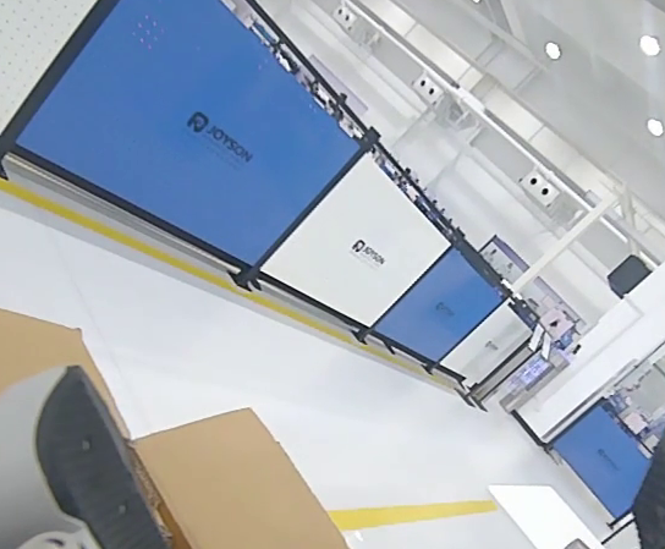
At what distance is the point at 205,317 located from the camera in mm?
2884

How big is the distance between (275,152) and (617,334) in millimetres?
5698

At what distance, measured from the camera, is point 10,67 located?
229.6 centimetres

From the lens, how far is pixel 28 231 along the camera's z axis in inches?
89.14

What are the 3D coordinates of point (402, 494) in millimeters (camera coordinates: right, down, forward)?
(383, 1195, 3038)

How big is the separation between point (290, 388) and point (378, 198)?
4.516 feet

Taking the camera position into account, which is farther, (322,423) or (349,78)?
(349,78)

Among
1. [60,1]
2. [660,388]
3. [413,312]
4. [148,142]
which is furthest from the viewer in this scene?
[660,388]

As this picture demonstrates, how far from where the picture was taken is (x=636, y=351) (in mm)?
6973

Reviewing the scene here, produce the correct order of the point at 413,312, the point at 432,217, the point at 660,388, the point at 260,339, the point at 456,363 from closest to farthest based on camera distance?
the point at 260,339 < the point at 432,217 < the point at 413,312 < the point at 456,363 < the point at 660,388

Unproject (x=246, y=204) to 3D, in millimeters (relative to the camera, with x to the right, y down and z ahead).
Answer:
(-450, -361, 3264)

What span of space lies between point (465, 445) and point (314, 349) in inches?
73.68

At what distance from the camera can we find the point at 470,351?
247.35 inches

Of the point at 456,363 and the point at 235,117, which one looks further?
the point at 456,363

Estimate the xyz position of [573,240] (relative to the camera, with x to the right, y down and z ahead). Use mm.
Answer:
(3440, -501, 8296)

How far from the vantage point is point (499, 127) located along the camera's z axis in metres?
8.738

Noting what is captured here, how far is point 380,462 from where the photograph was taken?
319.5cm

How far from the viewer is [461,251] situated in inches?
183.72

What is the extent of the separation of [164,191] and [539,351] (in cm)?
545.6

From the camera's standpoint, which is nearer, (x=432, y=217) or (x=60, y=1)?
(x=60, y=1)

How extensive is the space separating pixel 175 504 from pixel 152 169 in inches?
101.32

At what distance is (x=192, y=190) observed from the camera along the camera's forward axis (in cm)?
303.5

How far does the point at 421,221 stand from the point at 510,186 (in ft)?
16.255
